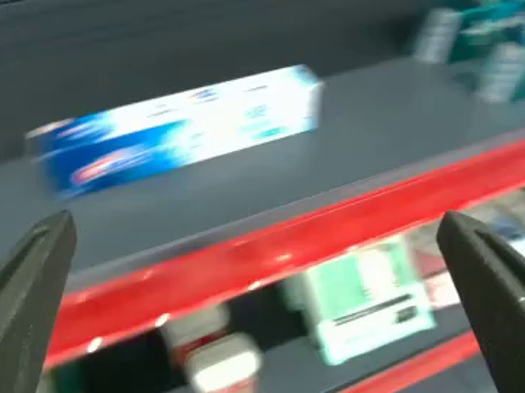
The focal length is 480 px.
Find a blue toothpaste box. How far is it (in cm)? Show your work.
Location: (183, 122)
Endpoints: (173, 94), (192, 163)
Apparent size = sqrt((192 - 173)**2 + (163 - 94)**2) = 72 px
Actual size ~ 5.1 cm
Depth = focal length * actual size / apparent size = 480 * 5.1 / 72 = 34.0 cm
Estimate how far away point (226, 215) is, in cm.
32.8
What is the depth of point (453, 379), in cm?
108.3
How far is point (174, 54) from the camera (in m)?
0.498
